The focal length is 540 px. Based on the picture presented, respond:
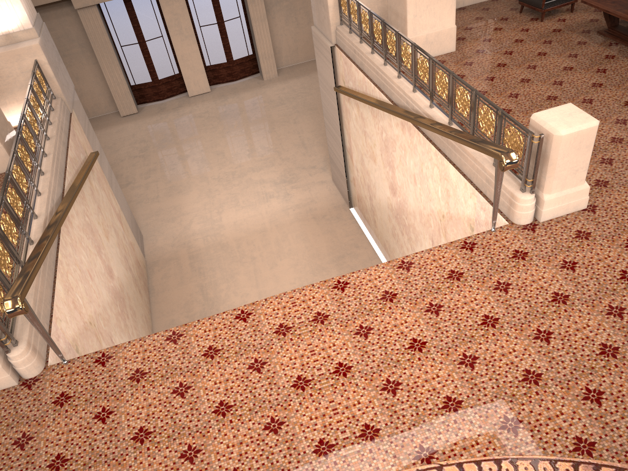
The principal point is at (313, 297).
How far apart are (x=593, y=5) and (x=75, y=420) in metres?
7.41

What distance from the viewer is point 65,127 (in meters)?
7.20

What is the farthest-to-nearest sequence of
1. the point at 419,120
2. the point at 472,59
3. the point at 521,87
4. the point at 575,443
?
the point at 472,59
the point at 521,87
the point at 419,120
the point at 575,443

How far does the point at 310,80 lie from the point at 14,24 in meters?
8.70

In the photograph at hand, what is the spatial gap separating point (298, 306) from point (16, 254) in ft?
8.07

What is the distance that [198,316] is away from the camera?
343 inches

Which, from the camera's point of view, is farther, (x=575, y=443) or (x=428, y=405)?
(x=428, y=405)

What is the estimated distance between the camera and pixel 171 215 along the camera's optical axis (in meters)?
10.9

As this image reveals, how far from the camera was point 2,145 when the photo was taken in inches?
256

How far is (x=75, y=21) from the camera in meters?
13.3

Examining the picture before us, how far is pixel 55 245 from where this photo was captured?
17.6 feet

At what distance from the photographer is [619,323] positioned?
375 centimetres

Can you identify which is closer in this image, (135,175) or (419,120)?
(419,120)

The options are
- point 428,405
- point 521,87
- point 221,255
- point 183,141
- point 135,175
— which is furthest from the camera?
point 183,141

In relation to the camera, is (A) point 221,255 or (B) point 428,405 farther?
(A) point 221,255

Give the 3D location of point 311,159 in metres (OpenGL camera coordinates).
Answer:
(-0.05, 2.97, -11.64)

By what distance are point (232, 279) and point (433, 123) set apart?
500cm

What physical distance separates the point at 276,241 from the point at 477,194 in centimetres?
522

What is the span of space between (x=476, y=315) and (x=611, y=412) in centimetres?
108

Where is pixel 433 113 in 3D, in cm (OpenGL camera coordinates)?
(126, 194, -570)

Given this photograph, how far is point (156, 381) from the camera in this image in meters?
3.98

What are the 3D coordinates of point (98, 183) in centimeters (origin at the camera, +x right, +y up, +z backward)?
(-320, 170, -803)

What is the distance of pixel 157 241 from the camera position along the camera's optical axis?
407 inches
